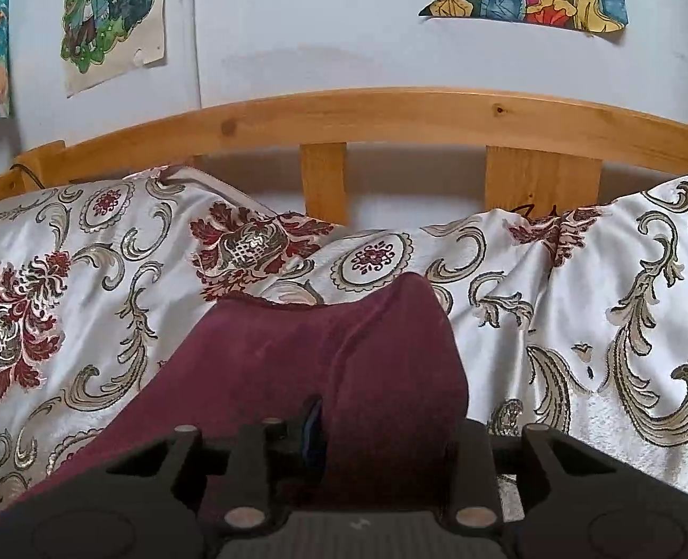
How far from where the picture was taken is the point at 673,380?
0.156 metres

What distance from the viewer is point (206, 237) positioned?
399 millimetres

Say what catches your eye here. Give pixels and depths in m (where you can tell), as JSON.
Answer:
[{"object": "bedspread", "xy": [623, 312], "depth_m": 0.204}, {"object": "cloth", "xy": [304, 354]}]

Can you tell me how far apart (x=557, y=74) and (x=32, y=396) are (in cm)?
60.9

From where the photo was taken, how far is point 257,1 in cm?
39.6

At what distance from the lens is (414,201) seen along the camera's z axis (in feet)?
1.363

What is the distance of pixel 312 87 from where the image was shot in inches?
16.91

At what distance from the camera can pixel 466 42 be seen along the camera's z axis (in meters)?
0.360

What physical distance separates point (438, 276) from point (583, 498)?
257 millimetres

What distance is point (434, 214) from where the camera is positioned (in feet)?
1.359

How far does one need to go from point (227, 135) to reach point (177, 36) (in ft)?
0.673

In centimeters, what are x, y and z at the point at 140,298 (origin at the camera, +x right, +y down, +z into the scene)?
(-20.6, 1.6, 36.1)

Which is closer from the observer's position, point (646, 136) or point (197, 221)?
point (646, 136)

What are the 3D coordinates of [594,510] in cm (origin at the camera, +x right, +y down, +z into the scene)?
(3.9, 3.6, 4.5)

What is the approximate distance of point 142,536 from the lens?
44 millimetres

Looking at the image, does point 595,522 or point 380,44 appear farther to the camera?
point 380,44

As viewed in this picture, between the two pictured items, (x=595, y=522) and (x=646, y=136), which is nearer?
(x=595, y=522)

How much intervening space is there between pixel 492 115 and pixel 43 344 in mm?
479
